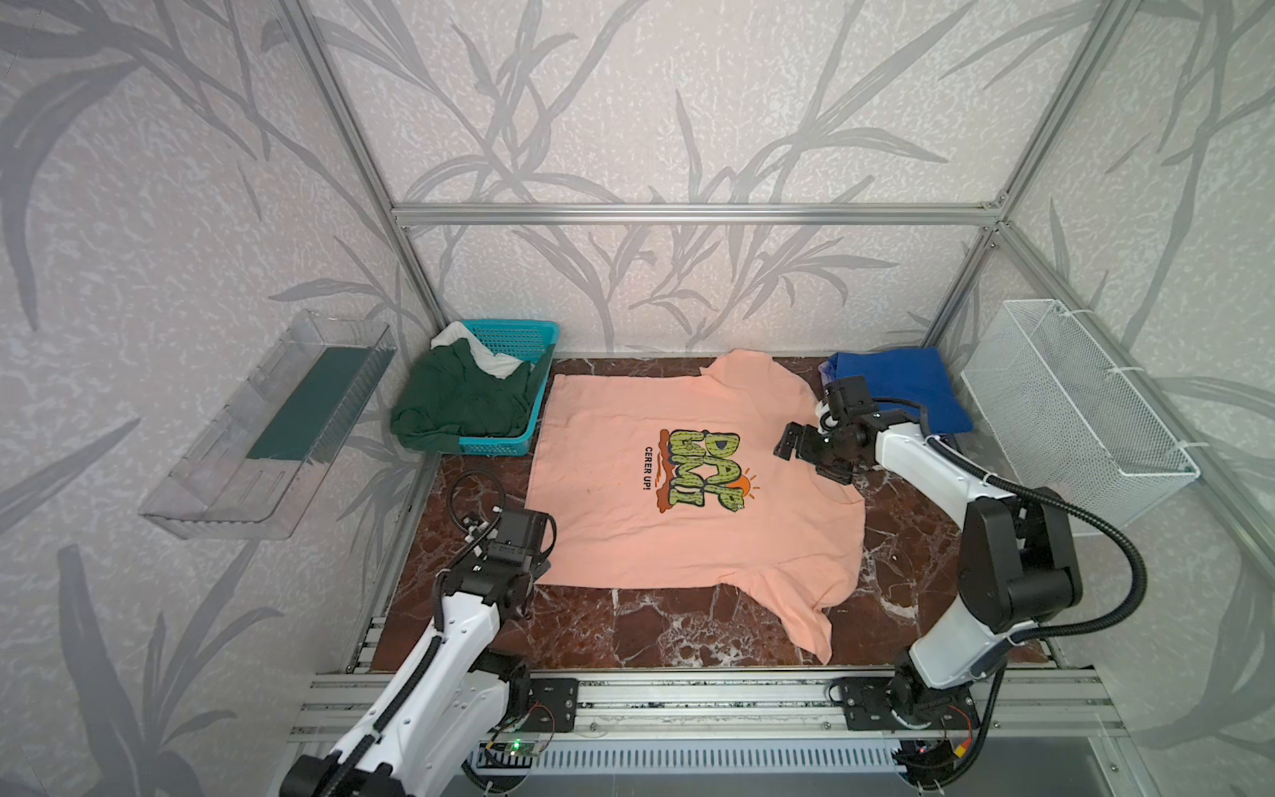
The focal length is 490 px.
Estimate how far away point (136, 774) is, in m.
0.520
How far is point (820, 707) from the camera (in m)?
0.764
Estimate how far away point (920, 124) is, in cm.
87.3
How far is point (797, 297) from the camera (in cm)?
116.6
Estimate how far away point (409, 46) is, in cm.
76.9
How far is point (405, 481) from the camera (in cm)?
105.2
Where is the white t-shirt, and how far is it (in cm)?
(501, 365), 121.0 cm
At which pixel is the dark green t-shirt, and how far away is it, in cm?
(442, 398), 105.8 cm
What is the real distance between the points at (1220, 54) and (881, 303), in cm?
62.8
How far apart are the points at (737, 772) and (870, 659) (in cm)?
27.5
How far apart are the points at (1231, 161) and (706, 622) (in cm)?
94.9
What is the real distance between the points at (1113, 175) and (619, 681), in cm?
110.9
